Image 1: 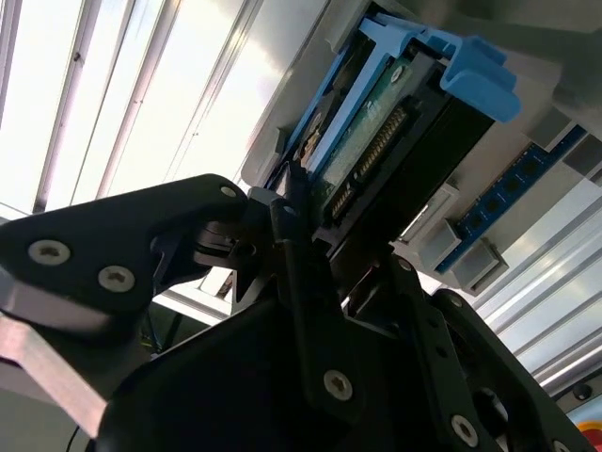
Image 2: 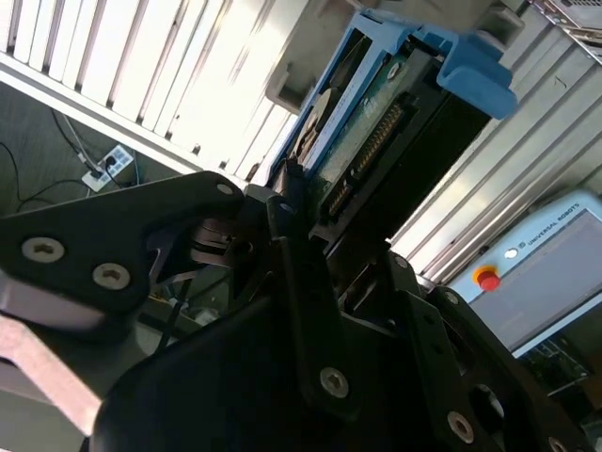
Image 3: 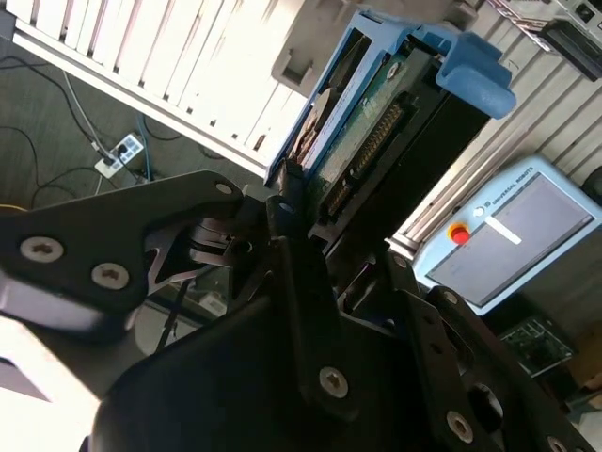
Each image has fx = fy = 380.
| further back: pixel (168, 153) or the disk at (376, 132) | Pixel (168, 153) |
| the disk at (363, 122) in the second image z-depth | 12.8 centimeters |
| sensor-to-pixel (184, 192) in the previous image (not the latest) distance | 9.9 centimeters |
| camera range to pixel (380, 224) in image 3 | 12.4 centimeters |
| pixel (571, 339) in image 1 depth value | 35.3 centimeters |
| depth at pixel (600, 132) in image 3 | 59.5 centimeters |
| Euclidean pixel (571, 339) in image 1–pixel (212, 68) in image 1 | 39.6 centimeters |
